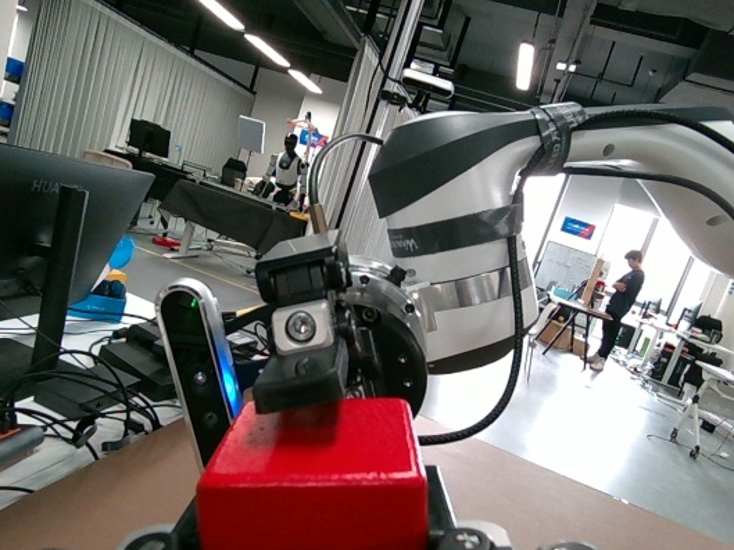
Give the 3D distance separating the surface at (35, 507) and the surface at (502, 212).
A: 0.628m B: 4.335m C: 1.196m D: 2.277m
A
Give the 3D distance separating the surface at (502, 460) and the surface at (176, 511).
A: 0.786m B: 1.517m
A
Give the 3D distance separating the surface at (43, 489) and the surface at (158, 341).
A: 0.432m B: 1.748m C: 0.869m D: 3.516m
A
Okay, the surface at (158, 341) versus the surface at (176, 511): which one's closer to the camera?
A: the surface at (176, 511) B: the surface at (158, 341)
A
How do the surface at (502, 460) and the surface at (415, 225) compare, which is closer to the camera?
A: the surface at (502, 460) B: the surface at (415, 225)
B
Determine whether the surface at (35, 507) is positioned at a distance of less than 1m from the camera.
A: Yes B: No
A
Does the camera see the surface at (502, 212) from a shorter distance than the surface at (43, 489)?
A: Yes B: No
A
